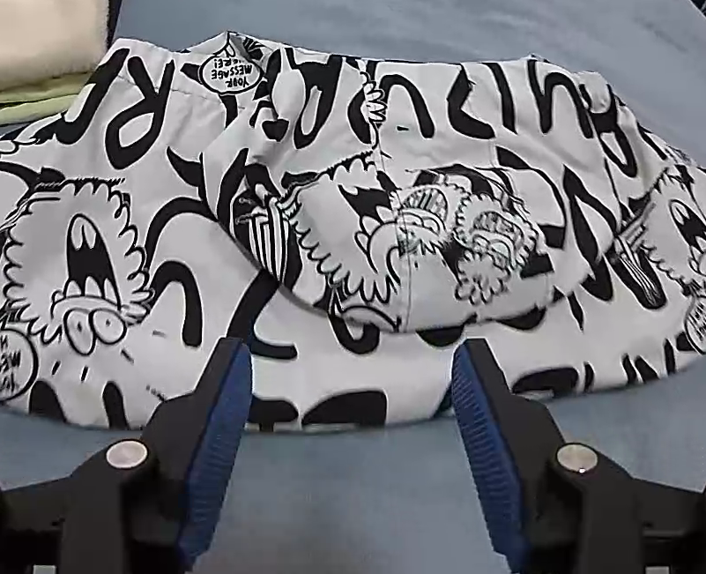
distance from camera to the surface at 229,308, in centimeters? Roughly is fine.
Approx. 32cm

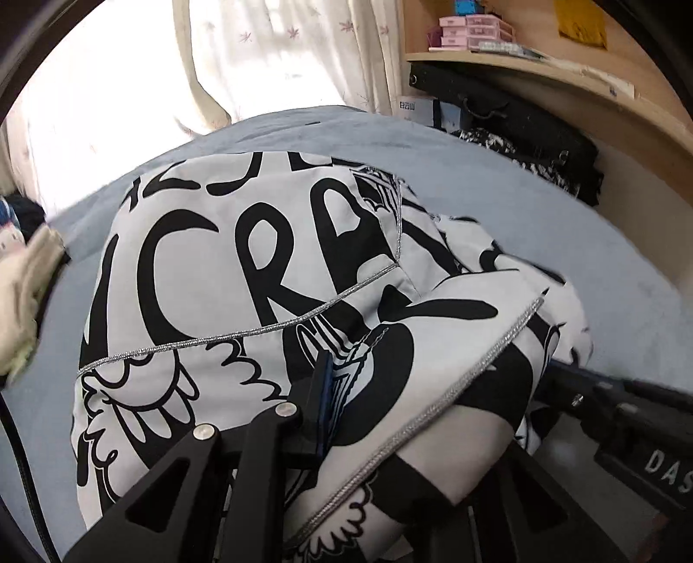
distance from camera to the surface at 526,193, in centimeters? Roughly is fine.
Approx. 32cm

